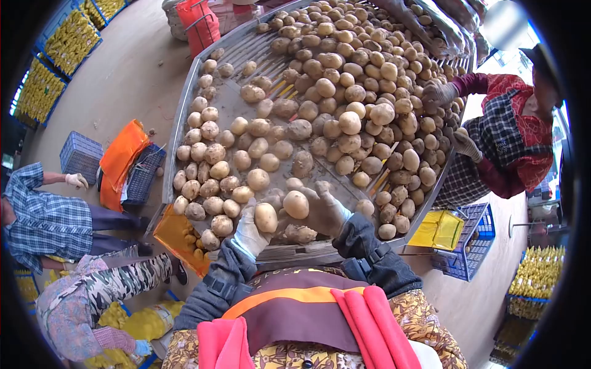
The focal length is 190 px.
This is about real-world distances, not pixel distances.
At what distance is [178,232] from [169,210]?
262mm

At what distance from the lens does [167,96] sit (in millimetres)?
1342

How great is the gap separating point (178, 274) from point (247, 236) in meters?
1.220

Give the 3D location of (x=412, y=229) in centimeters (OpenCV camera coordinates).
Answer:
(39.0, 14.4, 48.0)

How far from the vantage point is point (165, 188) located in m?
0.499

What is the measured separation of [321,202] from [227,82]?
1.739ft

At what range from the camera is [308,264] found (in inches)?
18.17

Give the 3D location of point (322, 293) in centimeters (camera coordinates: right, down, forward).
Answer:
(4.9, 15.8, 23.3)

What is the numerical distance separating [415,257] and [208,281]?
1.601 meters

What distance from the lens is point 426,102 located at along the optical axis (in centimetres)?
50.5

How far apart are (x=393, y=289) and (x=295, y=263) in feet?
0.854

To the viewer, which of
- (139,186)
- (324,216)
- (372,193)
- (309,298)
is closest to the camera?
(309,298)

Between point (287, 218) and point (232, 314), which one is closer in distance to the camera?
point (232, 314)

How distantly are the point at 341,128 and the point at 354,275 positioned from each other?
14.17 inches

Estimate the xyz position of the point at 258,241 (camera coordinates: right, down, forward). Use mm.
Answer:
(-61, 125, 384)

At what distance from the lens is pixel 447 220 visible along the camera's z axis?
100.3cm

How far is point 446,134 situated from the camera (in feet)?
1.831

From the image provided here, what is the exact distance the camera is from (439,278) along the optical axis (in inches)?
46.41

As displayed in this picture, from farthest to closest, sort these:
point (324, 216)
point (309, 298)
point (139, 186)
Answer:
point (139, 186) > point (324, 216) > point (309, 298)

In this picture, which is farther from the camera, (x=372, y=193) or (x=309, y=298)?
(x=372, y=193)

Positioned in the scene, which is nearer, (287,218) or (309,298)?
(309,298)

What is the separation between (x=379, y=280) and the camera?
302mm

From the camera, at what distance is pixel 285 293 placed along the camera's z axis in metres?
0.235
